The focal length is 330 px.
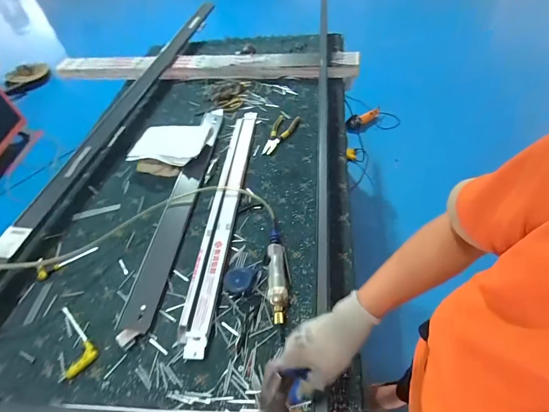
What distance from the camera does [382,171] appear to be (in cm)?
210.1

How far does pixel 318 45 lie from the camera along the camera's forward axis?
146.0cm

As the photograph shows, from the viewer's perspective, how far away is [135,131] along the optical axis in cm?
114.7

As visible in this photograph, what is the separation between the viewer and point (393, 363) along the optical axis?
46.33 inches

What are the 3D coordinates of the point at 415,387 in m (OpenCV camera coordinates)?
(0.210, 0.269, 0.473)

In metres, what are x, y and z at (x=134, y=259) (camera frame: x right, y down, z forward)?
(-0.348, 0.133, 0.828)

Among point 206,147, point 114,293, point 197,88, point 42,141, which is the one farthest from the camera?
point 42,141

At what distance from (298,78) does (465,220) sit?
106.1 cm

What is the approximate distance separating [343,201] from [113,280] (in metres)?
0.604

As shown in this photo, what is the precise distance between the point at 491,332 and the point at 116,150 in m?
1.133

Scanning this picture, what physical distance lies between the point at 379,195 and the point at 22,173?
2305mm

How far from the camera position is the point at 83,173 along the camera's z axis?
1020 mm

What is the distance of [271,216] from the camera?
33.63 inches

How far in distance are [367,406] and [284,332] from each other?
0.736 metres

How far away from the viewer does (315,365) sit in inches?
16.25

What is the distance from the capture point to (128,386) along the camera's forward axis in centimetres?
63.3

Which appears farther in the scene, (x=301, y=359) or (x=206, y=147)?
(x=206, y=147)

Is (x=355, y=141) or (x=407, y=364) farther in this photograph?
(x=355, y=141)

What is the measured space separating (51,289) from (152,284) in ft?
0.841

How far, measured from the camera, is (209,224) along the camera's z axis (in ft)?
2.675

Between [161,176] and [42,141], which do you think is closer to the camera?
[161,176]

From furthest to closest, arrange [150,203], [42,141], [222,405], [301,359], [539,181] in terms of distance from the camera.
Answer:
1. [42,141]
2. [150,203]
3. [222,405]
4. [301,359]
5. [539,181]

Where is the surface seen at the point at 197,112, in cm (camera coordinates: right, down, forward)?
(-27.1, -33.3, 116.9)
